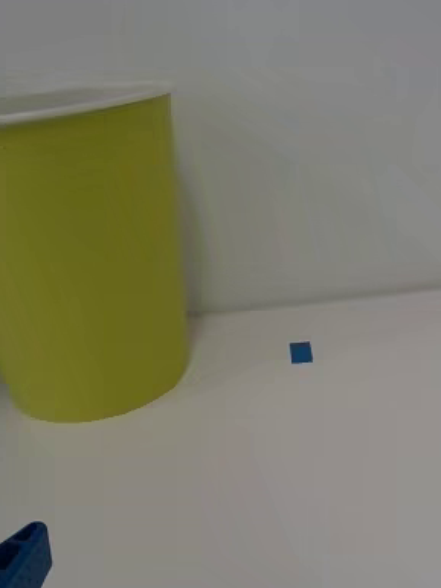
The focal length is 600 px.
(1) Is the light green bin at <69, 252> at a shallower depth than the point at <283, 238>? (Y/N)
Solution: Y
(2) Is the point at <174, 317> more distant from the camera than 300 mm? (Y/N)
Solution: Y
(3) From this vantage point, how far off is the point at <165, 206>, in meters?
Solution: 0.461 m
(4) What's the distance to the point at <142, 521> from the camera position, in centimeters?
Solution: 36.1 cm
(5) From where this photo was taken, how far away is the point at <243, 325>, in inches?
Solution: 23.8 in
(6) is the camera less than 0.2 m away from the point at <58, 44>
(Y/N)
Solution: N
